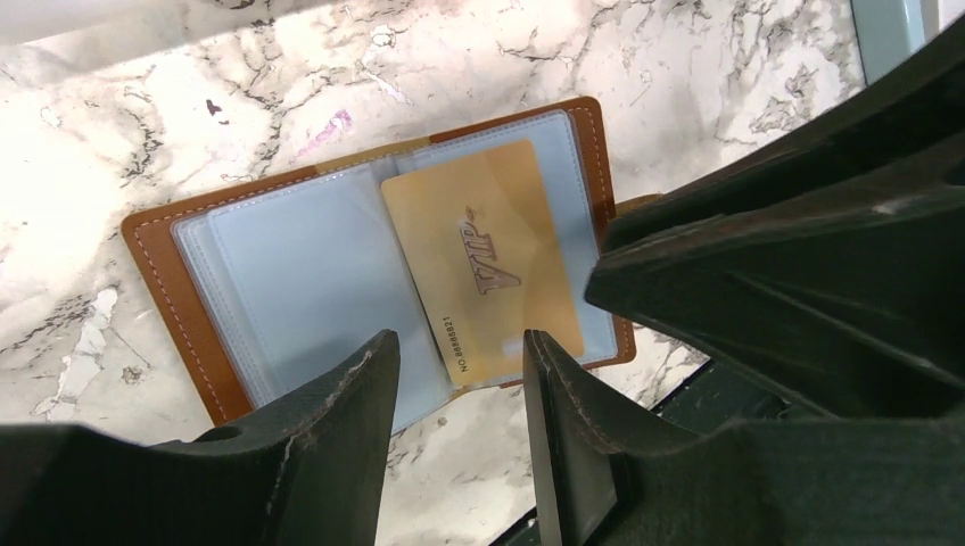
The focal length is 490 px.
In image terms, to be aligned with the gripper, the brown leather bifold card holder at 279,275 must travel to the right.
Moving the brown leather bifold card holder at 279,275 over to the gold card at 467,205 requires a horizontal shift in the frame to the right.
